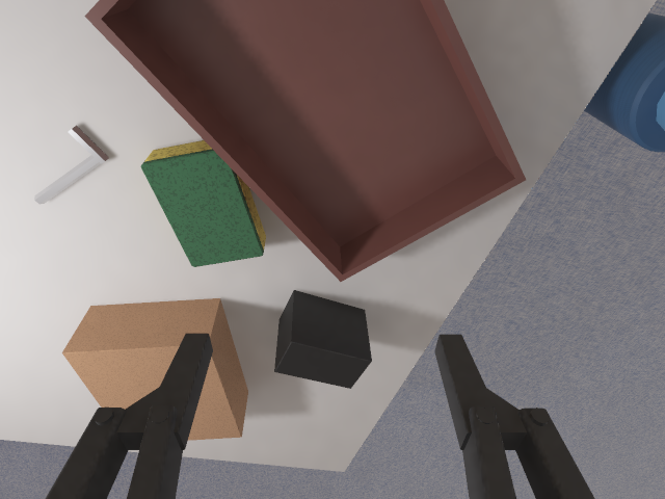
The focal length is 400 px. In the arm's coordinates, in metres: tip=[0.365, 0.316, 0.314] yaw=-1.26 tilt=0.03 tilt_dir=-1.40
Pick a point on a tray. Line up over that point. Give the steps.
Tray: at (328, 111)
Where the gripper would land: (318, 115)
Gap right in the picture ~ 0.008 m
Gap up in the picture ~ 0.003 m
Picture right, in the arm's axes = (cos(yaw), sin(yaw)) = (cos(-1.26), sin(-1.26)) = (0.306, -0.952)
Picture up, in the arm's axes = (-sin(yaw), cos(yaw)) = (0.952, 0.306)
Move = gap right * picture right + gap up * picture up = 0.008 * (0.306, -0.952) + 0.003 * (0.952, 0.306) = (0.005, -0.007) m
Target = tip + move = (0.365, 0.316) + (0.005, -0.007) = (0.370, 0.309) m
Distance to move = sqrt(0.005**2 + (-0.007)**2) = 0.009 m
Lined up before the move (within 0.02 m)? 0.009 < 0.02, so yes
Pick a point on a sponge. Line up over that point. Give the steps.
Sponge: at (205, 204)
Where the gripper would land: (318, 115)
Gap right in the picture ~ -0.094 m
Gap up in the picture ~ -0.065 m
Picture right, in the arm's axes = (cos(yaw), sin(yaw)) = (cos(-1.26), sin(-1.26)) = (0.306, -0.952)
Picture up, in the arm's axes = (-sin(yaw), cos(yaw)) = (0.952, 0.306)
Move = gap right * picture right + gap up * picture up = -0.094 * (0.306, -0.952) + (-0.065) * (0.952, 0.306) = (-0.091, 0.070) m
Target = tip + move = (0.365, 0.316) + (-0.091, 0.070) = (0.274, 0.386) m
Distance to move = sqrt((-0.091)**2 + 0.070**2) = 0.115 m
Lined up before the move (within 0.02 m)? 0.115 >= 0.02, so no
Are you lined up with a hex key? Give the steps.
Hex key: at (78, 169)
Where the gripper would land: (318, 115)
Gap right in the picture ~ -0.199 m
Gap up in the picture ~ -0.044 m
Picture right, in the arm's axes = (cos(yaw), sin(yaw)) = (cos(-1.26), sin(-1.26)) = (0.306, -0.952)
Picture up, in the arm's axes = (-sin(yaw), cos(yaw)) = (0.952, 0.306)
Move = gap right * picture right + gap up * picture up = -0.199 * (0.306, -0.952) + (-0.044) * (0.952, 0.306) = (-0.103, 0.176) m
Target = tip + move = (0.365, 0.316) + (-0.103, 0.176) = (0.262, 0.492) m
Distance to move = sqrt((-0.103)**2 + 0.176**2) = 0.204 m
Lined up (within 0.02 m)? 0.204 >= 0.02, so no
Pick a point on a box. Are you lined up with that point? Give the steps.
Box: at (322, 341)
Where the gripper would land: (318, 115)
Gap right in the picture ~ 0.002 m
Gap up in the picture ~ -0.202 m
Picture right, in the arm's axes = (cos(yaw), sin(yaw)) = (cos(-1.26), sin(-1.26)) = (0.306, -0.952)
Picture up, in the arm's axes = (-sin(yaw), cos(yaw)) = (0.952, 0.306)
Move = gap right * picture right + gap up * picture up = 0.002 * (0.306, -0.952) + (-0.202) * (0.952, 0.306) = (-0.192, -0.064) m
Target = tip + move = (0.365, 0.316) + (-0.192, -0.064) = (0.173, 0.252) m
Distance to move = sqrt((-0.192)**2 + (-0.064)**2) = 0.202 m
Lined up (within 0.02 m)? 0.202 >= 0.02, so no
